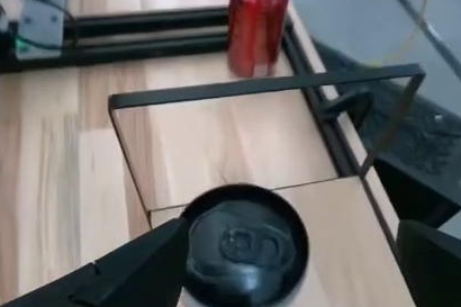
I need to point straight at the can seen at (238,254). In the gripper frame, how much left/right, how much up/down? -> 0.7 inches to the left, then 1.0 inches down.
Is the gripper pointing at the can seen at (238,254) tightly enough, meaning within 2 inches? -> Yes.
